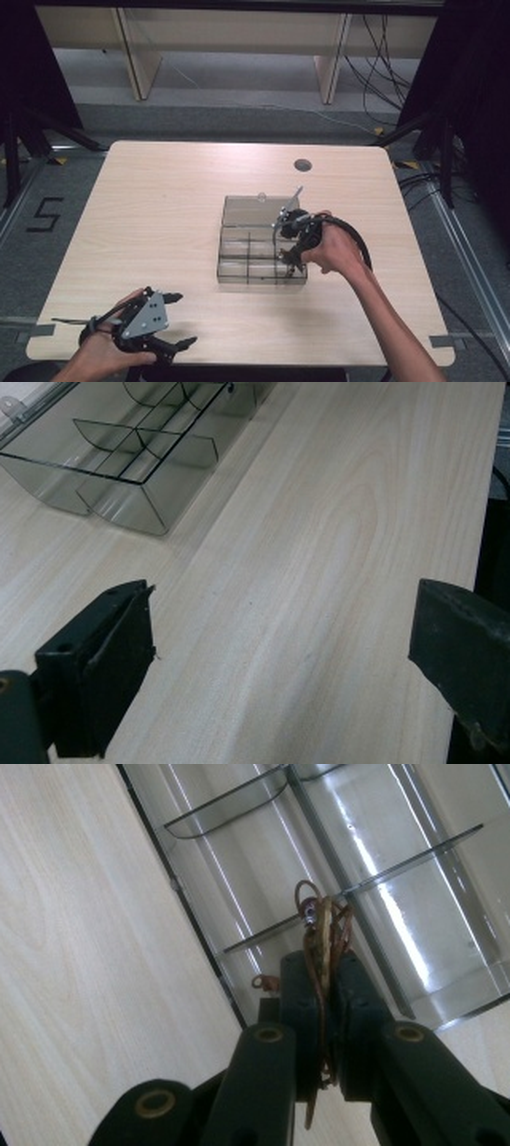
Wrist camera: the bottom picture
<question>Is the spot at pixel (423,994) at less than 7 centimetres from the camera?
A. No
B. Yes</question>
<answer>A</answer>
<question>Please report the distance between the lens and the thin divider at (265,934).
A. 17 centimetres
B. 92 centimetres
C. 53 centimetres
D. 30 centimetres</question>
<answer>A</answer>
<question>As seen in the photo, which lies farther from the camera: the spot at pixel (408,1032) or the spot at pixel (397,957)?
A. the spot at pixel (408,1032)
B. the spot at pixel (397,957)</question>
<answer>B</answer>
